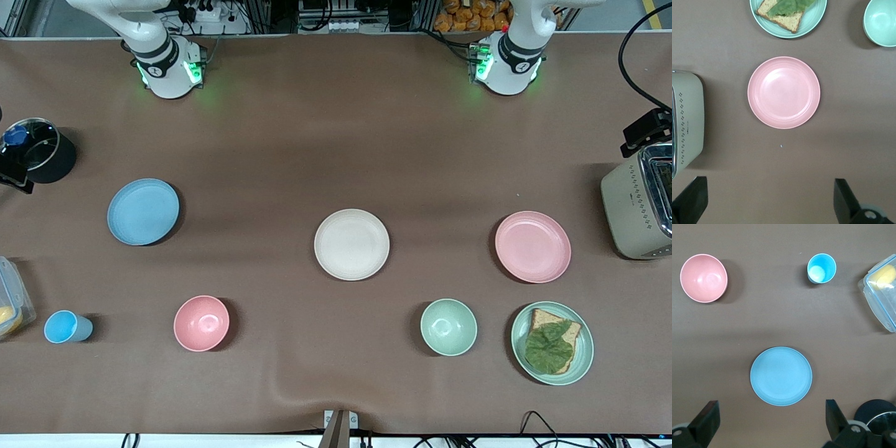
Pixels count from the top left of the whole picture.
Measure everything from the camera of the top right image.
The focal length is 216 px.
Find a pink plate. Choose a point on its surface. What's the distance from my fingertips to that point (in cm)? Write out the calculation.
Where the fingertips would meet: at (771, 190), depth ≈ 16.4 cm
Pink plate: at (784, 91), depth ≈ 60.8 cm
Ahead = object depth - fingertip depth = 60.8 - 16.4 = 44.4 cm
Right of the fingertips ≈ 0.9 cm
Down from the fingertips ≈ -11.0 cm
Total distance = sqrt(ahead^2 + right^2 + down^2) = sqrt(44.4^2 + 0.9^2 + (-11.0)^2) = 45.8 cm
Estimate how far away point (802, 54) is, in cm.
59.1
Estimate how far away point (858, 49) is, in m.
0.584
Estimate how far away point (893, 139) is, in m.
0.622
